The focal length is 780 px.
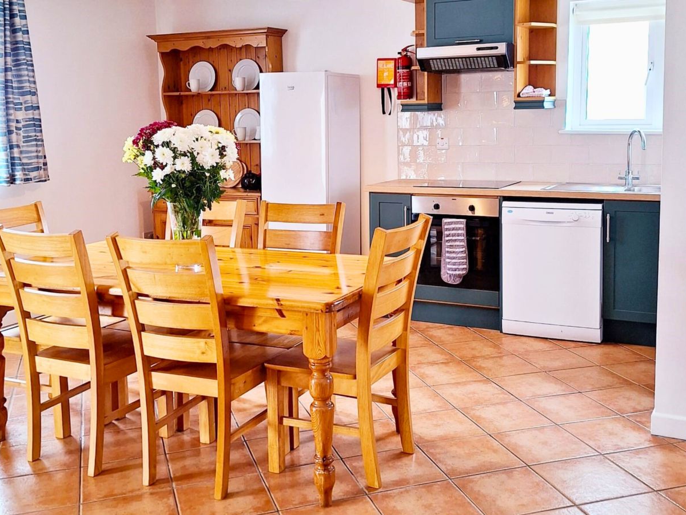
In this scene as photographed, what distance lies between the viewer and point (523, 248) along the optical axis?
4772 millimetres

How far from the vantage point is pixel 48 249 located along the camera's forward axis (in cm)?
288

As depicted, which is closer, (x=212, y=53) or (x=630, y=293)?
(x=630, y=293)

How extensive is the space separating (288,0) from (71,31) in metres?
1.67

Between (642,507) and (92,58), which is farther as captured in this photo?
(92,58)

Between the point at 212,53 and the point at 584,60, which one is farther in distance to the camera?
the point at 212,53

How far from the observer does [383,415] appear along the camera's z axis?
361 centimetres

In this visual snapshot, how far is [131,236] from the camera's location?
6584mm

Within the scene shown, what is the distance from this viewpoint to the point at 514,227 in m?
4.78

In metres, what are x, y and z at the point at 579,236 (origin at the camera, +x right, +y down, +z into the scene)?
(1.39, -0.12, 4.59)

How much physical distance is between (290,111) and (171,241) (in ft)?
10.5

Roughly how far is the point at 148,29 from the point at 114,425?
411 cm

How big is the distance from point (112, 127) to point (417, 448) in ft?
13.6

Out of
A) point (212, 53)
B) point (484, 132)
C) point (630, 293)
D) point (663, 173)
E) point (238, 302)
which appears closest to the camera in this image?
point (238, 302)

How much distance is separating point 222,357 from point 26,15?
3.70 m

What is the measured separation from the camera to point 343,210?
3.55m

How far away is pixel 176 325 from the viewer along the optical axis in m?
2.73

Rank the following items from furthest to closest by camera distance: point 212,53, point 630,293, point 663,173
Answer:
point 212,53, point 630,293, point 663,173

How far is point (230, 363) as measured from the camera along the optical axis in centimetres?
288

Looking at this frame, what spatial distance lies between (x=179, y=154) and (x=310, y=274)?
70 centimetres

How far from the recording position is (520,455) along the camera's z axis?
10.3 ft

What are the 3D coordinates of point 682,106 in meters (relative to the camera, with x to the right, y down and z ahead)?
(1.36, -0.61, 3.14)

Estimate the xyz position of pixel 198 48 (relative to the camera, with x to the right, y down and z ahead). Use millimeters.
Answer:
(-1219, -1760, 6563)
